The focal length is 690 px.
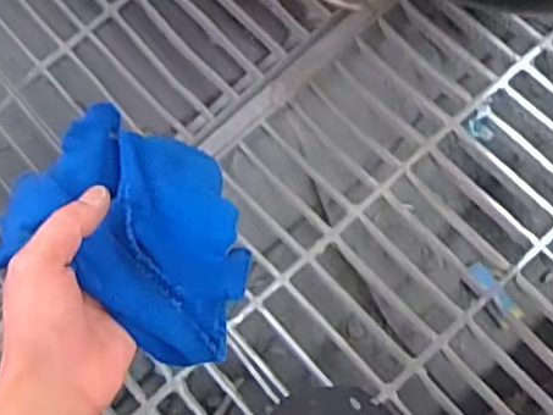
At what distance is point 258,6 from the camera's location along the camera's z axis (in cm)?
98.4

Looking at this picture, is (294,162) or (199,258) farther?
(294,162)

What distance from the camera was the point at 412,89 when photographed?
3.035 feet

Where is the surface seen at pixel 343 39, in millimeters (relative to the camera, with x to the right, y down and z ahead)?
(88, -222, 920)

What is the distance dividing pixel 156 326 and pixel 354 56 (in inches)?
24.44

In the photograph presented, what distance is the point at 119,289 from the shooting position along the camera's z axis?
386 mm

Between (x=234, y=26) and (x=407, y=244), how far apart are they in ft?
1.299

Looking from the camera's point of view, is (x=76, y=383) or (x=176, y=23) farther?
(x=176, y=23)

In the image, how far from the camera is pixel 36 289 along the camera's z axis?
1.114 feet

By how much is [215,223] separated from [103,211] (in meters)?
0.067

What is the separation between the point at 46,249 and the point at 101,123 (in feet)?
0.315

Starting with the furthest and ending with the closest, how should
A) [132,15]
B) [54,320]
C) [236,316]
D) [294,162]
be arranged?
1. [132,15]
2. [294,162]
3. [236,316]
4. [54,320]

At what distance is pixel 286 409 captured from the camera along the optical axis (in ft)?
2.269

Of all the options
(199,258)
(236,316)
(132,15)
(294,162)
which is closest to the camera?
(199,258)

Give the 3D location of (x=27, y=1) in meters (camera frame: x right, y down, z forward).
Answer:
(-0.383, -0.316, 1.047)

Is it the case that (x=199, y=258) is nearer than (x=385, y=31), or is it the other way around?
(x=199, y=258)

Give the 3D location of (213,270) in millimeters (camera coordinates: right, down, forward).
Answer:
(-38, 37, 410)

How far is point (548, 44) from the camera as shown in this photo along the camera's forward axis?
916mm

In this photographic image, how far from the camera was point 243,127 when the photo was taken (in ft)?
2.959

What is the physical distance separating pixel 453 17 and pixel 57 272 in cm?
77.5

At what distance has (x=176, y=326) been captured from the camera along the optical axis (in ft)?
1.309

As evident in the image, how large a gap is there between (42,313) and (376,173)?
2.205 feet

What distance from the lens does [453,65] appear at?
98.4cm
